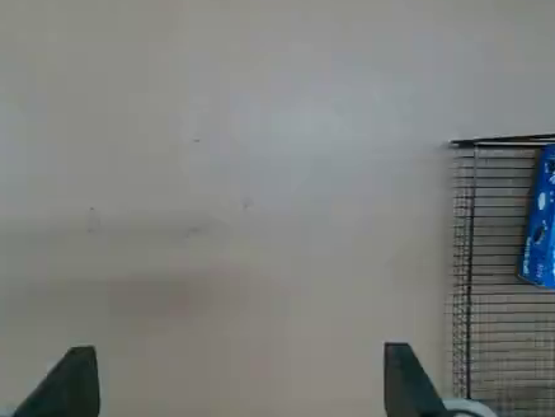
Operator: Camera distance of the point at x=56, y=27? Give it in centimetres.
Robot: 58.5 centimetres.
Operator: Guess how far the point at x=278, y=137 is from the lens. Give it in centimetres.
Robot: 61.5 centimetres.
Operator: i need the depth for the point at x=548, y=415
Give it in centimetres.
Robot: 66.9 centimetres.
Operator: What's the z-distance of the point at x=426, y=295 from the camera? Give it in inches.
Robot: 25.4 inches.
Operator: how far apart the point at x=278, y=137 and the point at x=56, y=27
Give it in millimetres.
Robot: 305 millimetres.
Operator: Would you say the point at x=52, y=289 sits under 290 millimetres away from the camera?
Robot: Nope.
